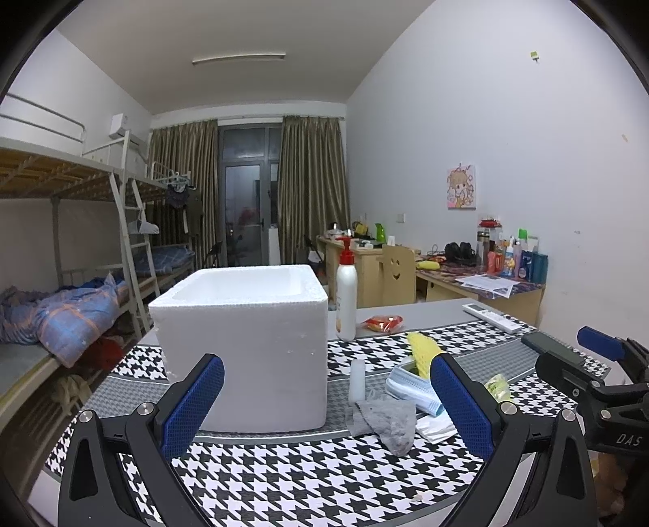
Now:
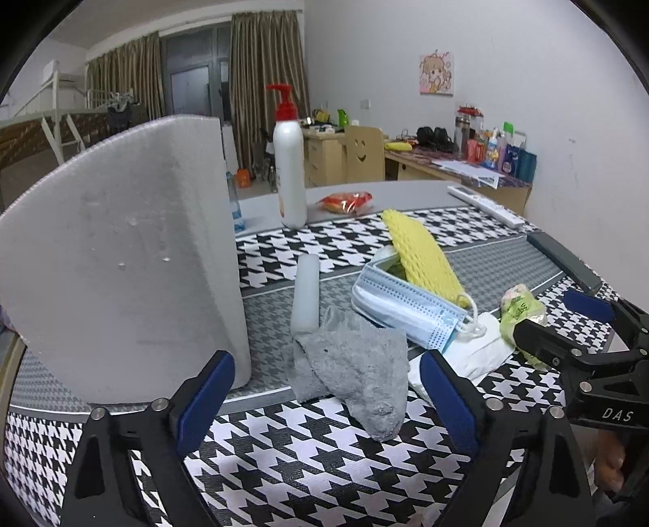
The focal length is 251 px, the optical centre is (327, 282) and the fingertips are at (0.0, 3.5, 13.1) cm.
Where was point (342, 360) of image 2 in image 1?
[380, 413]
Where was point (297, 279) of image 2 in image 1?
[351, 374]
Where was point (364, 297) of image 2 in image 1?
[393, 385]
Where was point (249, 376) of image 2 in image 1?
[324, 423]
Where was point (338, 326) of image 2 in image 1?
[377, 399]
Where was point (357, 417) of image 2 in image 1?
[386, 444]
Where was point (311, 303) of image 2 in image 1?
[360, 387]
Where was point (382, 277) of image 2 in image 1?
[404, 373]
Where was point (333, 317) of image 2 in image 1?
[374, 395]
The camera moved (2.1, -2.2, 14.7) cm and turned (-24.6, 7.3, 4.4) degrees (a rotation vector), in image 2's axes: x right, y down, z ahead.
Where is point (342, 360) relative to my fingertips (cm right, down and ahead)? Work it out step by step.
Same point in image 1: (380, 413)
Lens distortion: too large to triangulate
Estimated depth ≈ 14.5 cm
Right of the camera ≈ 0.9 cm
Down from the camera ≈ 4.7 cm
Offset = (right, down, depth) - fingertips = (0.9, 4.7, 14.5) - (0.0, 3.5, 13.1) = (0.9, 1.2, 1.4) cm
Would the fingertips close on that exact spot? maybe
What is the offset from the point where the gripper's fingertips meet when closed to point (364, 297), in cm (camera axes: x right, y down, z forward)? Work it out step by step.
Same point in image 1: (393, 385)
Lens distortion: too large to triangulate
Estimated depth ≈ 19.4 cm
Right of the camera = (x - centre x) × depth / focal length = (364 - 327) × 19.4 / 251 = 2.9 cm
Down from the camera = (y - centre y) × depth / focal length = (297 - 282) × 19.4 / 251 = 1.2 cm
Offset = (right, down, depth) - fingertips = (2.9, 1.2, 19.4) - (0.0, 3.5, 13.1) = (2.9, -2.3, 6.3) cm
Would the fingertips close on that exact spot? no
